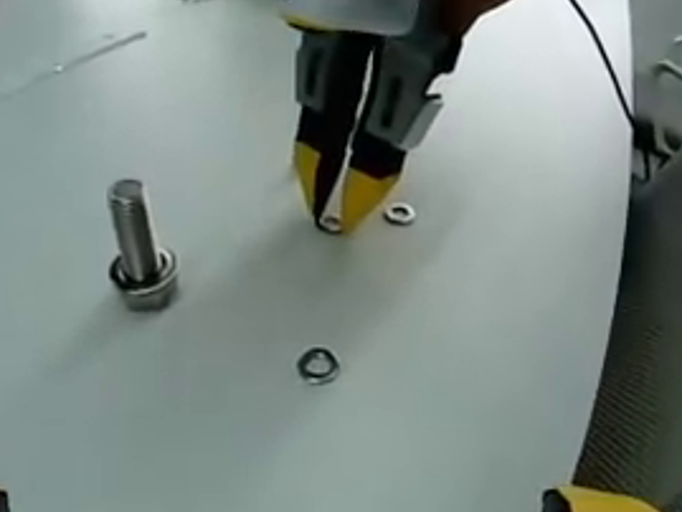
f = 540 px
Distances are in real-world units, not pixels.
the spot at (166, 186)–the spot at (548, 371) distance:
261 mm
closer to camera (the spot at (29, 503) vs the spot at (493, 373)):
the spot at (29, 503)
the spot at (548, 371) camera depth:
252 mm
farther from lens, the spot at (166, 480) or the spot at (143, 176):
the spot at (143, 176)
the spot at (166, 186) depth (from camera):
344 mm
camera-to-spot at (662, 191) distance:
361 mm
